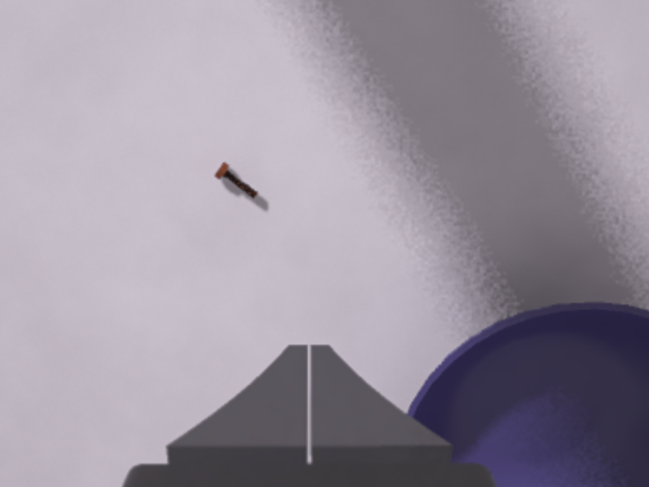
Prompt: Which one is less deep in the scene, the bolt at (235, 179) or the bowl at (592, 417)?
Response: the bolt

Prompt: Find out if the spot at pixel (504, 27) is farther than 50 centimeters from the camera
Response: no

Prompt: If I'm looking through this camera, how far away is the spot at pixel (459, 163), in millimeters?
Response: 260 millimeters

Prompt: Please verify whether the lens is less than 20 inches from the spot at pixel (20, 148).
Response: yes

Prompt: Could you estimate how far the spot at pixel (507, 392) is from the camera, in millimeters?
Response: 290 millimeters

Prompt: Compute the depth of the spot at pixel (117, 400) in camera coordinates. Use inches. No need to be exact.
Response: 12 inches

